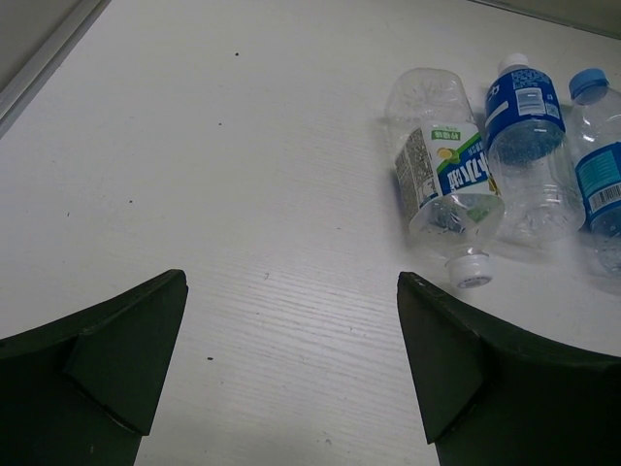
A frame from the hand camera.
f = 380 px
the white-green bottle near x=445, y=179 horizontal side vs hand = right
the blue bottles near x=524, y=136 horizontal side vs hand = right
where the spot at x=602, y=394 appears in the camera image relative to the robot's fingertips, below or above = below
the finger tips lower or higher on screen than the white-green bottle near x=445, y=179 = lower
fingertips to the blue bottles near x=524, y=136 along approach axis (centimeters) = 20.1
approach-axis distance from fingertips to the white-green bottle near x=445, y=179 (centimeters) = 13.0
